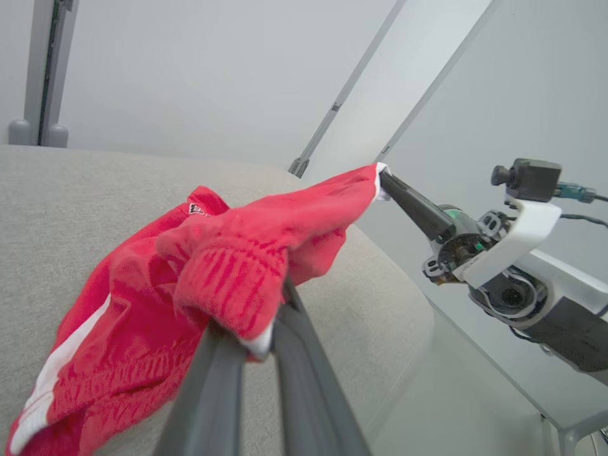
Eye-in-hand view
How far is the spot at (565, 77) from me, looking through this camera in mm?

947 mm

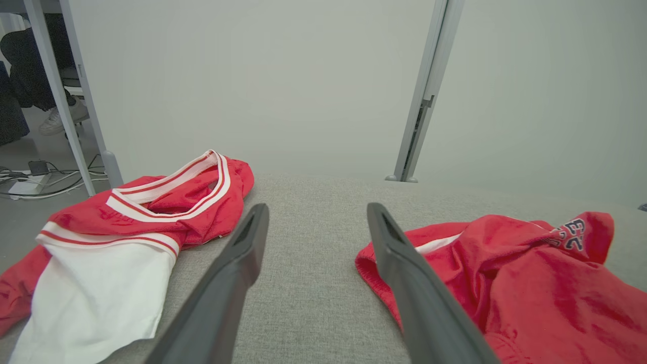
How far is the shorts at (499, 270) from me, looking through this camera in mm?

225 mm

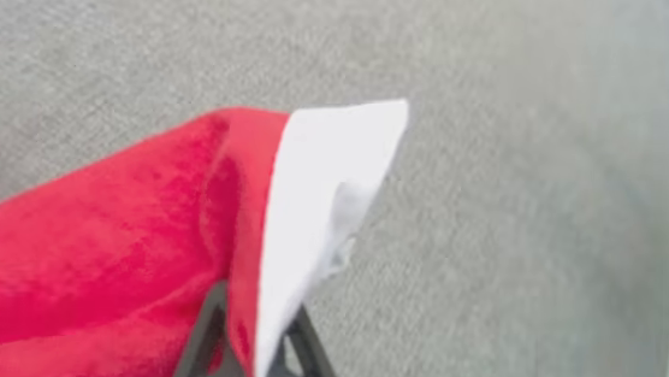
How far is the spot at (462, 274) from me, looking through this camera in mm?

211 mm

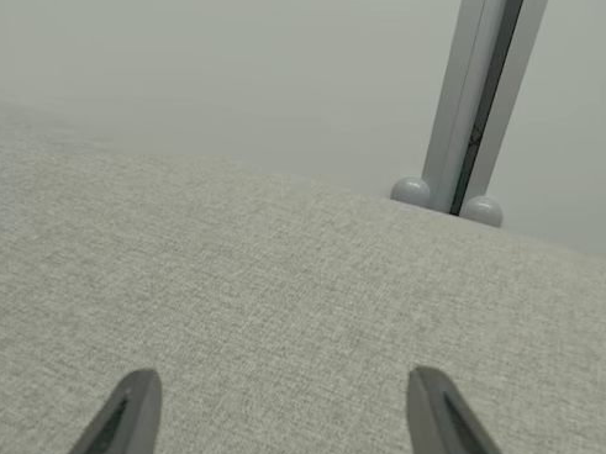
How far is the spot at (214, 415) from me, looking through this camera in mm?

141 mm

